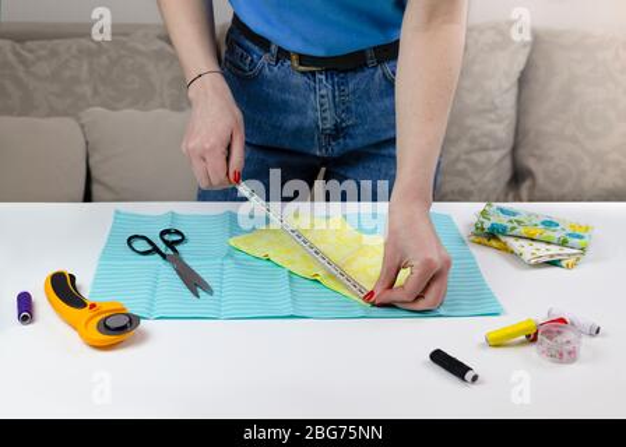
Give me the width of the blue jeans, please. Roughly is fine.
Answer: 0.3 metres.
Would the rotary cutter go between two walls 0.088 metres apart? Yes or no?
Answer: Yes.
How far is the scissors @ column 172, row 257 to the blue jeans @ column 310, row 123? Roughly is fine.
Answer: 0.4 metres.
